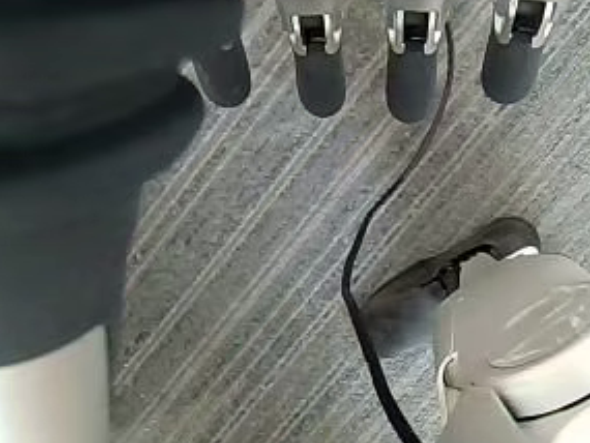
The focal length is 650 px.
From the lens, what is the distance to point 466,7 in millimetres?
540

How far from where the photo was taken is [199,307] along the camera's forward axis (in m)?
0.623

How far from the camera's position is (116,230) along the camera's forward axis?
0.068 metres

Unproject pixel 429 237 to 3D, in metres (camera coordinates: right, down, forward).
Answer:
(0.121, 0.015, 0.574)

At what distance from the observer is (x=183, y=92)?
67mm

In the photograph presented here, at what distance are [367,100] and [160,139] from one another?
0.517m

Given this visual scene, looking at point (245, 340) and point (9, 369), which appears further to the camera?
point (245, 340)

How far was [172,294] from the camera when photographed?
626 millimetres

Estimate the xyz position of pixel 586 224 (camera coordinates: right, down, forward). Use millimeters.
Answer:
(253, 4, 543)

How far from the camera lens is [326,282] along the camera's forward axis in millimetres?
597

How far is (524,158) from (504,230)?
66 millimetres

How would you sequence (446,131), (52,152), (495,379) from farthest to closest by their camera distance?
(446,131), (495,379), (52,152)

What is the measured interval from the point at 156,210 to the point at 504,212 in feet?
1.040

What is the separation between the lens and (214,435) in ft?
2.104

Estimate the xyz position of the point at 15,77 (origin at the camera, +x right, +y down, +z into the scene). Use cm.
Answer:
(-2.1, -1.1, 5.2)

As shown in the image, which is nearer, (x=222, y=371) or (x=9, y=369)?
(x=9, y=369)

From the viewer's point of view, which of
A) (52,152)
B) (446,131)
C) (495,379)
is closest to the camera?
(52,152)

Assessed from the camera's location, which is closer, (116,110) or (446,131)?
(116,110)

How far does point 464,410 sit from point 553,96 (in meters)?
0.369

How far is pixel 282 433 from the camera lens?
2.063ft

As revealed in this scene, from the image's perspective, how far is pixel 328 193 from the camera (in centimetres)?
58.4

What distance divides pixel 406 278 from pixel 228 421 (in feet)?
0.726

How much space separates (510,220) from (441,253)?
67 millimetres
